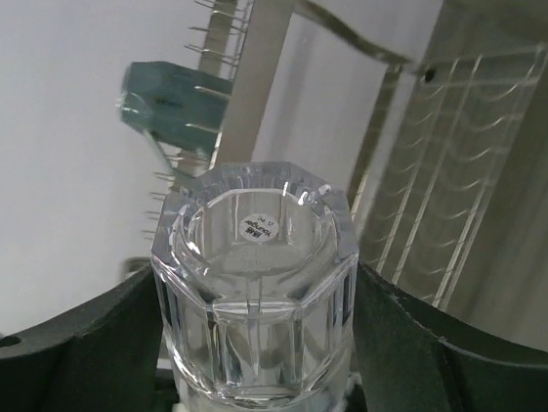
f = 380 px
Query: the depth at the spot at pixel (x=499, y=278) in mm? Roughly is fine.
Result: about 455 millimetres
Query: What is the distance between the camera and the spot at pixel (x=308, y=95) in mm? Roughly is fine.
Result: about 705 millimetres
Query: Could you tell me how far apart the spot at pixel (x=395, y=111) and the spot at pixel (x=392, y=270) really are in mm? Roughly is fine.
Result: about 273 millimetres
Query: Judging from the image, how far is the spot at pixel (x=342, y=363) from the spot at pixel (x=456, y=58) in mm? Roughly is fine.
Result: about 552 millimetres
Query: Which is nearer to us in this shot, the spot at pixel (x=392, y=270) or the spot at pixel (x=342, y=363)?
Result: the spot at pixel (x=342, y=363)
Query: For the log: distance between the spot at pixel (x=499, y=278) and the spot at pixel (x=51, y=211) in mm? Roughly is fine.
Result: about 663 millimetres
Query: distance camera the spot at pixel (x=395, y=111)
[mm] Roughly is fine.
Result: about 657 millimetres
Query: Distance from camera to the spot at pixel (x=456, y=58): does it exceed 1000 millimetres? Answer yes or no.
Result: no
